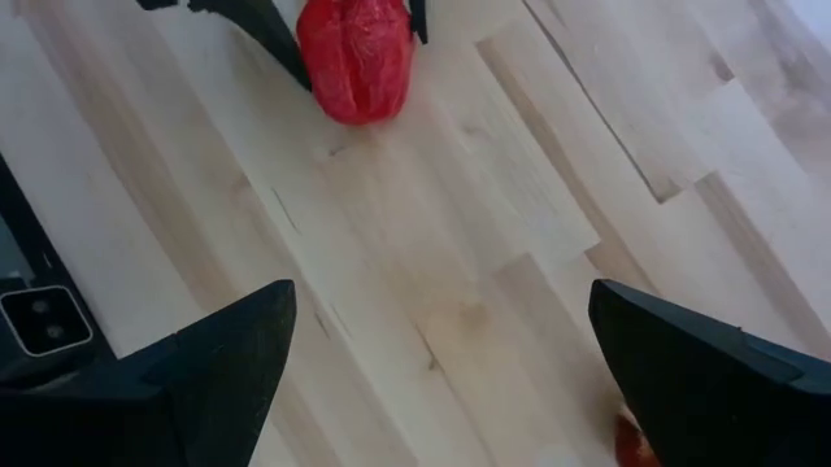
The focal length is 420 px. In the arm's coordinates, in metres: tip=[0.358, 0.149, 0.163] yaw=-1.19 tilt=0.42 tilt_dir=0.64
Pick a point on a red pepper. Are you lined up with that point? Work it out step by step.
Red pepper: pixel (353, 31)
Spot straight below the gripper: (459, 274)
Gap right in the picture ≈ -0.055 m
Gap up in the picture ≈ 0.134 m
Picture right, in the arm's axes = (cos(yaw), sin(yaw)) = (cos(-1.19), sin(-1.19)) = (0.372, -0.928)
Picture up, in the arm's axes = (-sin(yaw), cos(yaw)) = (0.928, 0.372)
Move = gap right × picture right + gap up × picture up = -0.055 × (0.372, -0.928) + 0.134 × (0.928, 0.372) = (0.104, 0.101) m
Goal = tip + move = (0.358, 0.149) + (0.104, 0.101) = (0.462, 0.250) m
Length of the move = √(0.104² + 0.101²) = 0.145 m
Lined up (within 0.02 m)? 0.145 ≥ 0.02, so no
